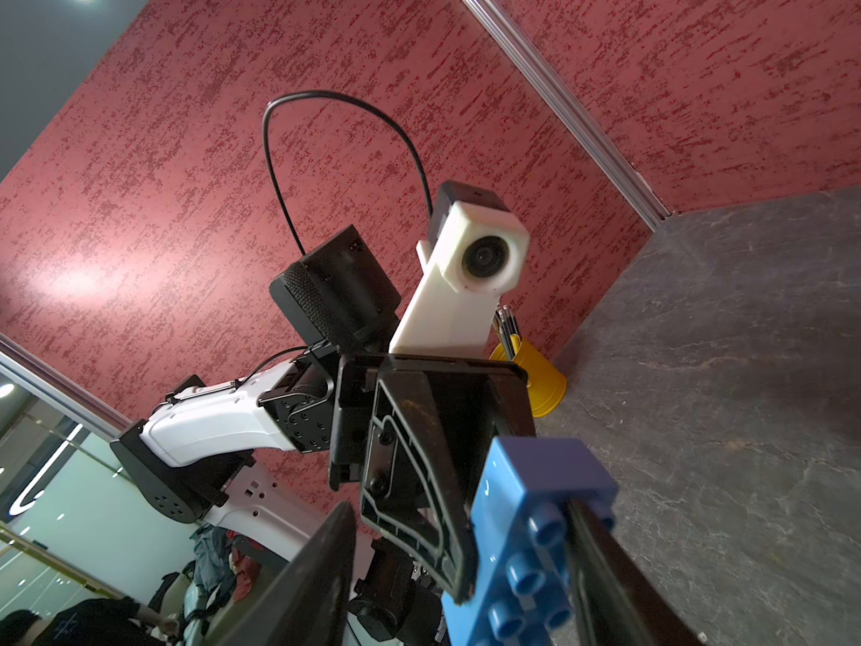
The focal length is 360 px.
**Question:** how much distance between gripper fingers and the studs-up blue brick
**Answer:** 24 mm

